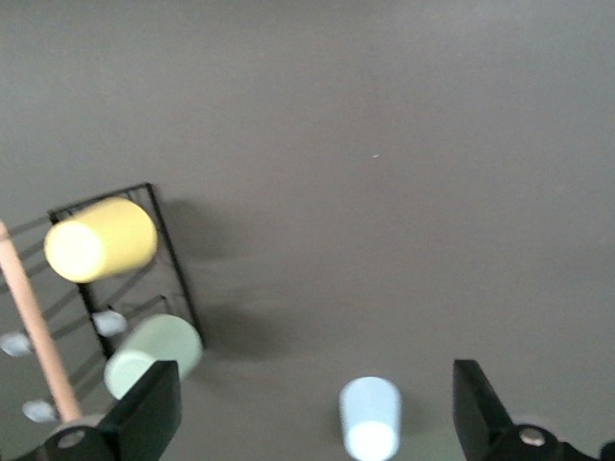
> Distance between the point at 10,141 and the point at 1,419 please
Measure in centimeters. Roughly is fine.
39 cm
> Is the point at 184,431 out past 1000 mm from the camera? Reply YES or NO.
NO
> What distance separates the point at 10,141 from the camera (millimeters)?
577 mm
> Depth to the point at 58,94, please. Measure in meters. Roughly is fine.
0.56 m
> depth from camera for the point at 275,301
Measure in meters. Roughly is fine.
0.60 m
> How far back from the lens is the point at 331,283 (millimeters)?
592 mm
